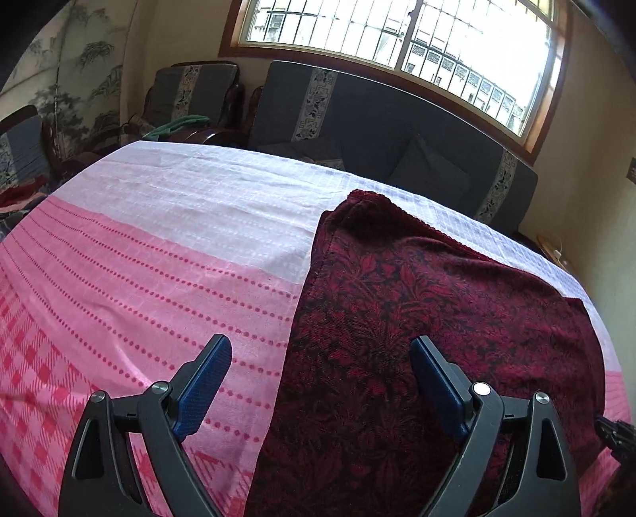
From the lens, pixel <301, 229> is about 0.241 m away.
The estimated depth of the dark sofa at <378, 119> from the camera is 0.938 m.
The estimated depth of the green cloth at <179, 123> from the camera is 0.752 m.
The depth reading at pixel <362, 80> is 0.861 m.
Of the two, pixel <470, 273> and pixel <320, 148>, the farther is pixel <320, 148>.
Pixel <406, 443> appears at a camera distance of 0.095 m.
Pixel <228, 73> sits 0.885 m from the camera.
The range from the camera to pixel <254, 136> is 1.045 m.
